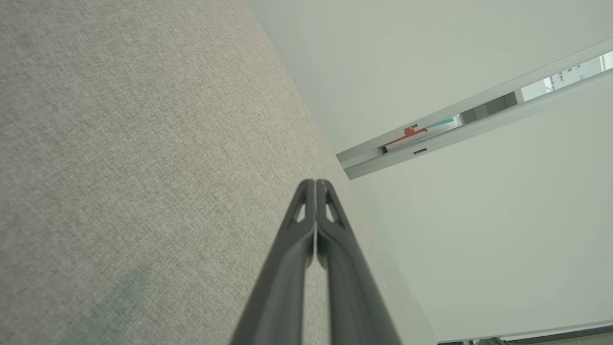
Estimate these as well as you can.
> Estimate the distance that separates the surface at (44, 99) and the surface at (216, 271). Give it in centimetres. Digits only.
13.7
> What's the camera's distance to the surface at (44, 99) (centimetres)? Digits only.
13.1
> Which is closest to the camera between the surface at (216, 271) and the surface at (327, 23)?
surface at (216, 271)
> Judge whether the surface at (55, 75) lies more than 8 centimeters away from the camera.
yes
